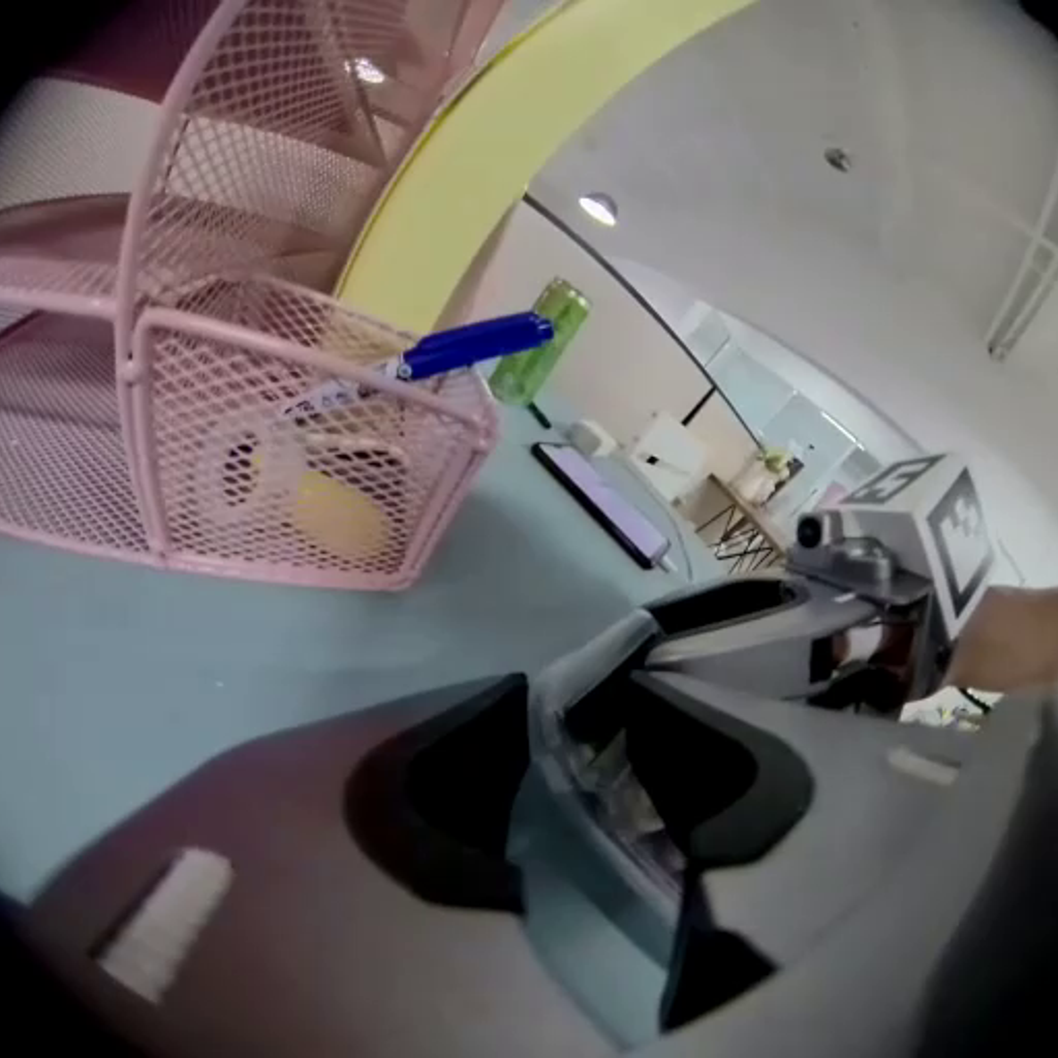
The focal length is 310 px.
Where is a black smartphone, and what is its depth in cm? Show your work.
Position in the image: (577, 476)
Endpoints: (544, 443), (660, 558)
Size in pixels = √((660 − 544)² + (558 − 443)²) = 163 px
Actual size ≈ 15.2 cm
Distance from the camera = focal length × actual size / size in pixels = 310 × 15.2 / 163 = 28.9 cm
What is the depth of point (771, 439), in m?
4.162
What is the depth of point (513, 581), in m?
0.155
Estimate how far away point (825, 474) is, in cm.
371.7
